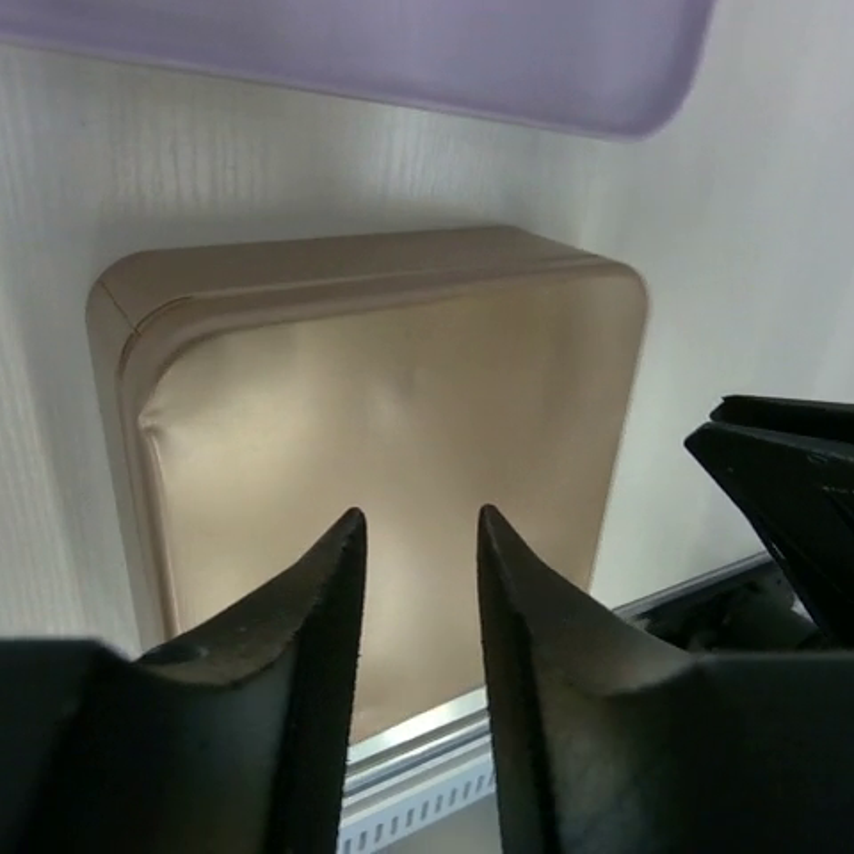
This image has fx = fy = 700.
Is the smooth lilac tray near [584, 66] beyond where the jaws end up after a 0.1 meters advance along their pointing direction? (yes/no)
Yes
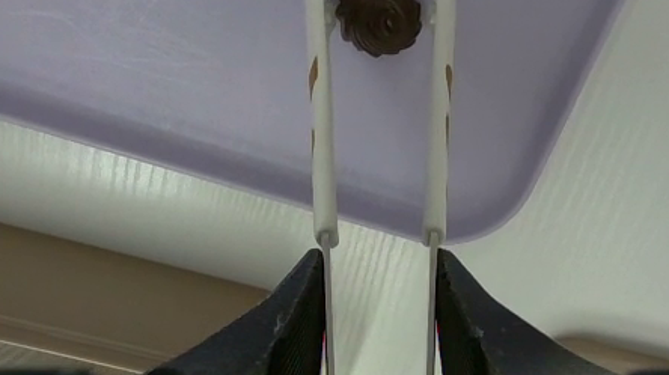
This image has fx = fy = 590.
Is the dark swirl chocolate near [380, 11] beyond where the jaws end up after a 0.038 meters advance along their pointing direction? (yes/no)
Yes
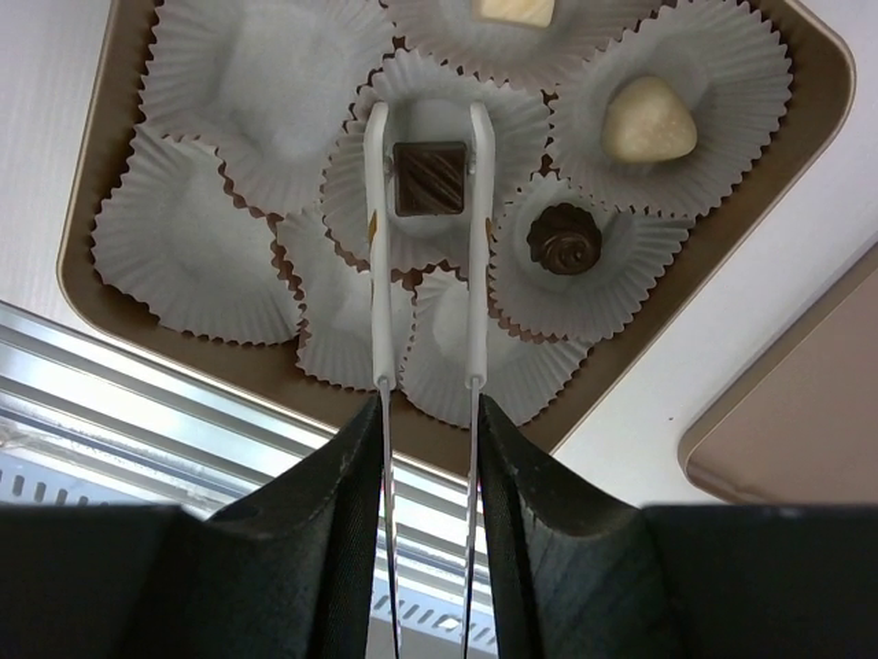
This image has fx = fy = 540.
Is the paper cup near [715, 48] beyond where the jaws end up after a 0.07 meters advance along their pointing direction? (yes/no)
Yes
